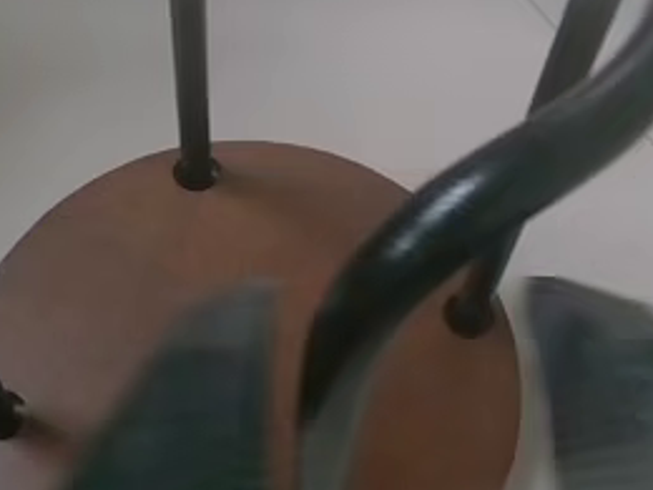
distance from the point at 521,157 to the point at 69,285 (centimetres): 14.6
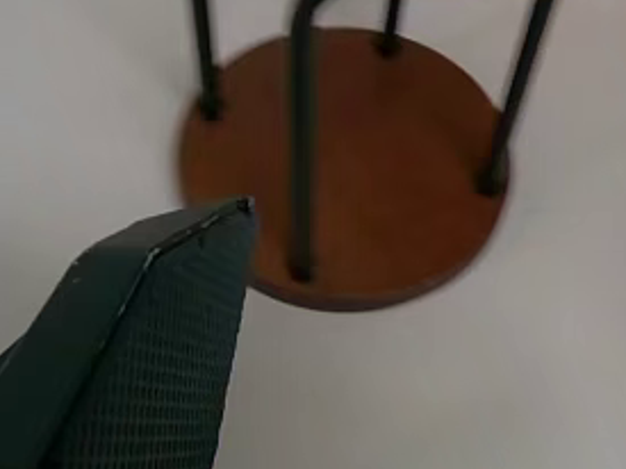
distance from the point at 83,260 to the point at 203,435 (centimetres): 2.1
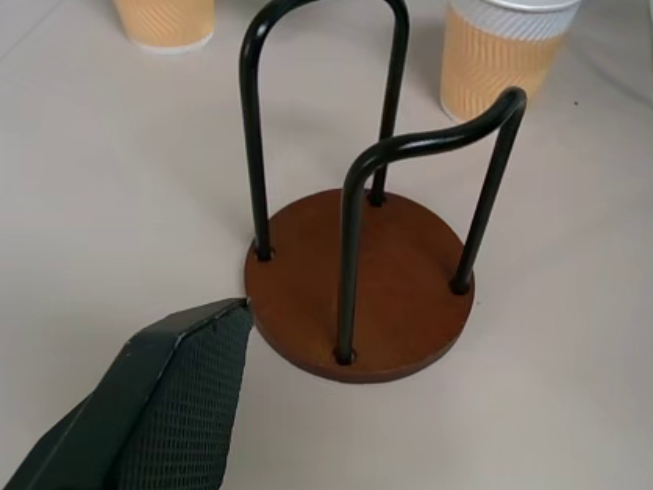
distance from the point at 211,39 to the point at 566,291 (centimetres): 26.4
